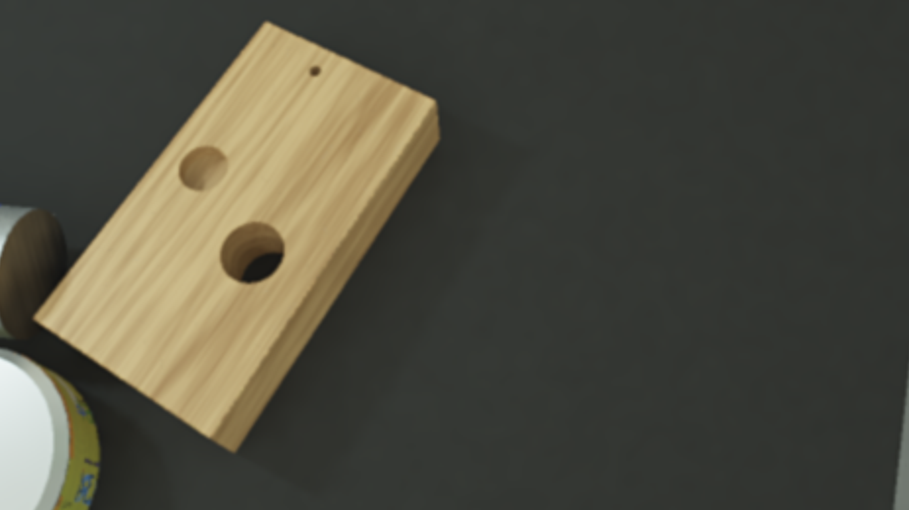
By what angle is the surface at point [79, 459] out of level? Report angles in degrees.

about 90°

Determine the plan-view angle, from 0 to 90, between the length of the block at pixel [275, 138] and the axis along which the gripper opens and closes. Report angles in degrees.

about 57°

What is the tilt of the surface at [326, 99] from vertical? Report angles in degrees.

about 90°

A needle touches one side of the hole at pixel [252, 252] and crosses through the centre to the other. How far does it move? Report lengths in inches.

about 1.0 inches

